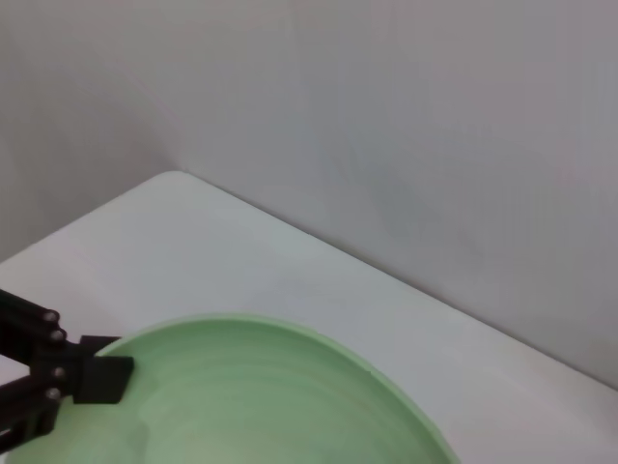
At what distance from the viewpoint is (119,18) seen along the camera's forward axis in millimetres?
597

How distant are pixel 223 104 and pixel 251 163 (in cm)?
6.7

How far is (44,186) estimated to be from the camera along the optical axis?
126.3cm

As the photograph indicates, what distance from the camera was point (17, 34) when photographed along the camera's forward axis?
0.83m

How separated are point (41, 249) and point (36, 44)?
32.1 cm

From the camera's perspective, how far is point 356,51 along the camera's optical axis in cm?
40.6

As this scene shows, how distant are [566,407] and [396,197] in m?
0.20

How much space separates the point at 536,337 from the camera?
1.498 ft

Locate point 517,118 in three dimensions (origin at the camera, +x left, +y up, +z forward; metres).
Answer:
(-0.120, 0.068, 0.351)

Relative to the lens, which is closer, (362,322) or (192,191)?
(362,322)

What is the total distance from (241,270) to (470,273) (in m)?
0.23

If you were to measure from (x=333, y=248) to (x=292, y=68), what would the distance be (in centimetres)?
19.4

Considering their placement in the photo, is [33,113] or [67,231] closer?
[67,231]

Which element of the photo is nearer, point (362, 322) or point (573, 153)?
point (573, 153)

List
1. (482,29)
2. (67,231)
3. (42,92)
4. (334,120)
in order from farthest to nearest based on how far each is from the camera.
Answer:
1. (42,92)
2. (67,231)
3. (334,120)
4. (482,29)

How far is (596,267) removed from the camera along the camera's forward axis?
37.8 cm

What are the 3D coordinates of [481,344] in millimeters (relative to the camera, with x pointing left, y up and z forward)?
(-132, -89, 468)

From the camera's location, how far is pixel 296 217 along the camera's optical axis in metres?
0.61

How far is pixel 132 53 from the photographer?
24.82 inches

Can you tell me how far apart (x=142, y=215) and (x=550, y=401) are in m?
0.48

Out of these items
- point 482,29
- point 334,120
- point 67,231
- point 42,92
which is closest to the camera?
point 482,29

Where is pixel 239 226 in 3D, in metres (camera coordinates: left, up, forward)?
(0.083, 0.007, 0.643)

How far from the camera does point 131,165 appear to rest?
2.775ft
